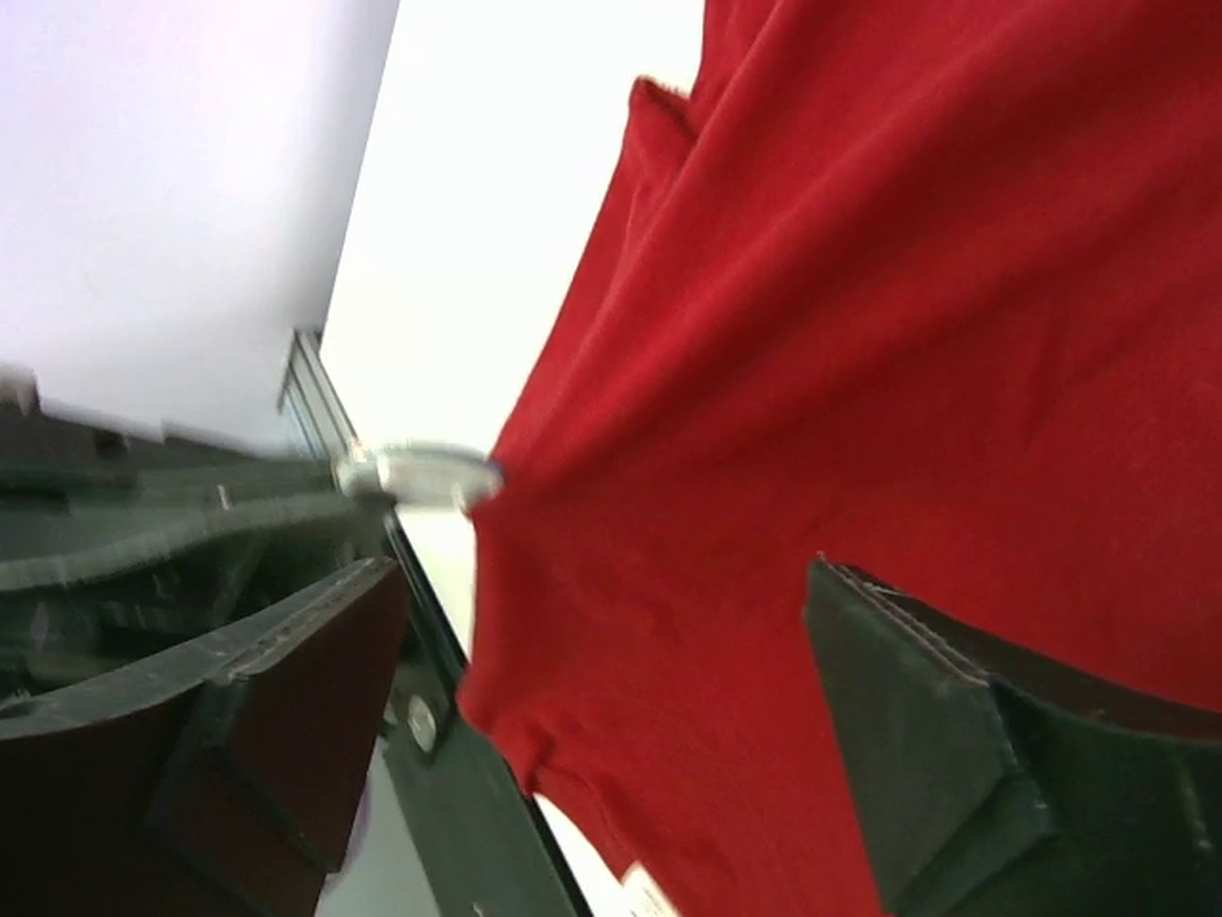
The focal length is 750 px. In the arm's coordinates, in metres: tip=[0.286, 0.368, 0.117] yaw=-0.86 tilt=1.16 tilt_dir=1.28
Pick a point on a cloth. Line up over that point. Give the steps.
Cloth: pixel (888, 323)
Where the gripper would land: (885, 524)
Error right in the picture ≈ 0.003 m
Error up in the picture ≈ 0.058 m
Picture right, in the arm's axes = (cos(yaw), sin(yaw)) = (cos(-0.86), sin(-0.86)) = (0.652, -0.758)
Picture up, in the arm's axes = (-sin(yaw), cos(yaw)) = (0.758, 0.652)
Move = error right · picture right + error up · picture up = 0.003 · (0.652, -0.758) + 0.058 · (0.758, 0.652) = (0.046, 0.036) m
New position = tip + move = (0.286, 0.368) + (0.046, 0.036) = (0.332, 0.404) m
Length of the move = √(0.046² + 0.036²) = 0.058 m
Lined up before the move (within 0.02 m)? 0.058 ≥ 0.02, so no
